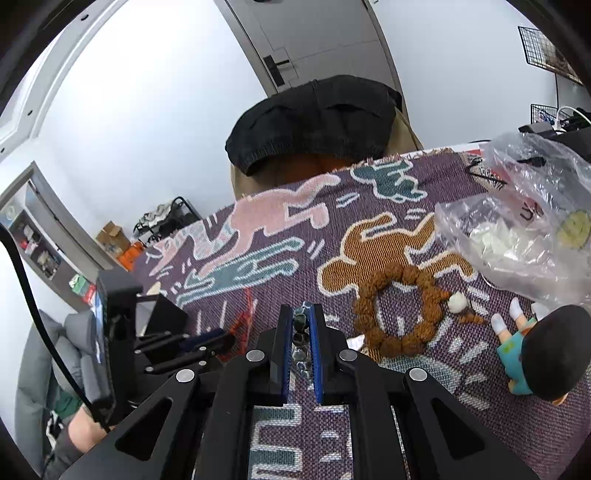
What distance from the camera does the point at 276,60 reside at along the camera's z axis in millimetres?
1046

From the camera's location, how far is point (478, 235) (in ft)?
0.566

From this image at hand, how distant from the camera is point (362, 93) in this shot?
44.8 centimetres

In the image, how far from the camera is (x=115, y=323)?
0.111 m

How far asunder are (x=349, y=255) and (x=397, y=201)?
0.111 m

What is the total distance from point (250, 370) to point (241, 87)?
1633 mm

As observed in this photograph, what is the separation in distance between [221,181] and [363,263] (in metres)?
1.714

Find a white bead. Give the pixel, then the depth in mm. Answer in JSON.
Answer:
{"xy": [458, 302], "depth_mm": 155}

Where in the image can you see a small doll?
(532, 351)

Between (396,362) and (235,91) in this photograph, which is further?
(235,91)

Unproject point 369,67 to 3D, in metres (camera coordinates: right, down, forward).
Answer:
(0.466, -1.231, 1.065)

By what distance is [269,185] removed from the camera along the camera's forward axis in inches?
23.42

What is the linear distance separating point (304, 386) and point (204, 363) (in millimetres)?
95

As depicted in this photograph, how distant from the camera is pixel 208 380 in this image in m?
0.067

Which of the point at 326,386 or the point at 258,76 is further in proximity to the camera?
the point at 258,76

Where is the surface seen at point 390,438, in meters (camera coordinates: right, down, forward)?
(0.022, 0.045, 0.039)

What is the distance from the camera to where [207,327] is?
0.278 m

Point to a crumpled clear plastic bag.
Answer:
[517,229]

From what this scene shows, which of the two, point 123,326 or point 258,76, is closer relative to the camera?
point 123,326

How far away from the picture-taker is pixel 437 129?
967 mm

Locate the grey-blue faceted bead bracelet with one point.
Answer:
[300,332]
